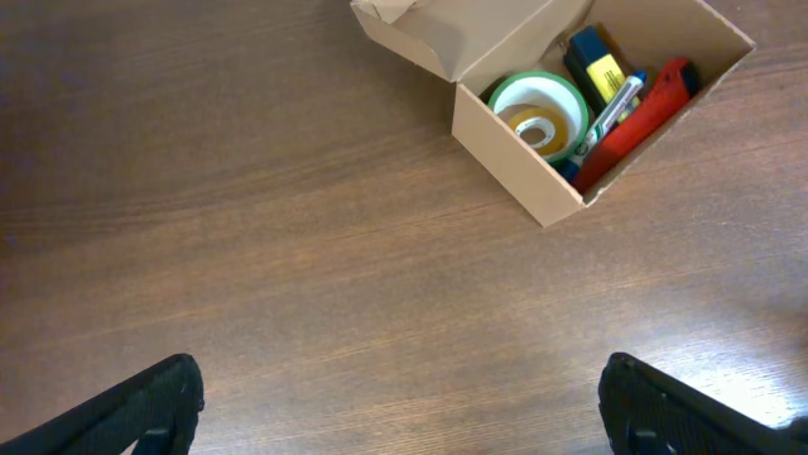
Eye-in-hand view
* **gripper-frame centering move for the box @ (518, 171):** 9.7cm right, then 3.9cm down.
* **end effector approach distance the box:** 26.9cm.
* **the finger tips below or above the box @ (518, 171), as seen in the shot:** Below.
